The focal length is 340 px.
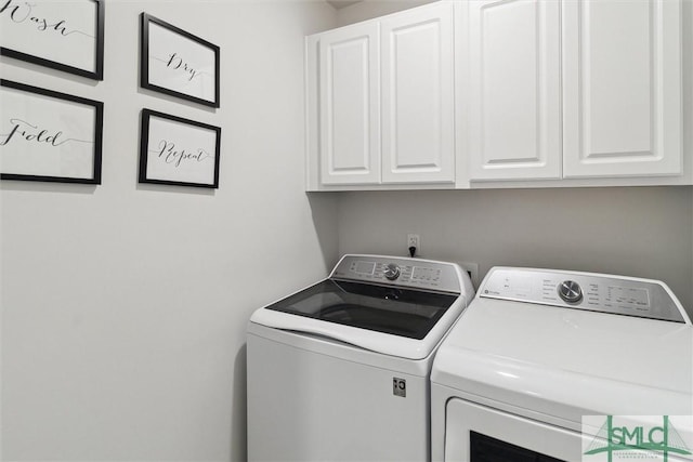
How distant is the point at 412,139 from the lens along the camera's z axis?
58.8 inches

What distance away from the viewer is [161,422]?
1.12 m

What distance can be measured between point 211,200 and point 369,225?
96 centimetres

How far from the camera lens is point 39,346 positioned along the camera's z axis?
85 cm

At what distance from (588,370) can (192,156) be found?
1.30 metres

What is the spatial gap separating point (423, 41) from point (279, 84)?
65 centimetres

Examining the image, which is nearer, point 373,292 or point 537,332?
point 537,332

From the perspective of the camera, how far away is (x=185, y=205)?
1.17 metres

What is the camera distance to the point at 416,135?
1483mm

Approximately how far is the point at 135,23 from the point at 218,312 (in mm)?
969

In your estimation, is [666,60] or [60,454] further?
[666,60]

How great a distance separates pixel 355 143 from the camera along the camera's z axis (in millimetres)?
1621

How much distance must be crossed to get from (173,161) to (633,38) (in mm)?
1562

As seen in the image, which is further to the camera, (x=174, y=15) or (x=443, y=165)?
(x=443, y=165)

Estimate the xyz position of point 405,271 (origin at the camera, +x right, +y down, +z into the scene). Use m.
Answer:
(0.28, 0.19, 1.64)

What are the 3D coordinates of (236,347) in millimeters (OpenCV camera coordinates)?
(-439, 467, 1376)

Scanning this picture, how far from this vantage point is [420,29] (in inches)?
56.9

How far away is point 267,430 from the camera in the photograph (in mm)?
1299

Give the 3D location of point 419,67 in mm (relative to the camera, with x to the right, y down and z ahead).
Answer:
(309, -691, 1456)

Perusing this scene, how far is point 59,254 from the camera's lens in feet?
2.87

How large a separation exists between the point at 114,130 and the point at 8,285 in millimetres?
465
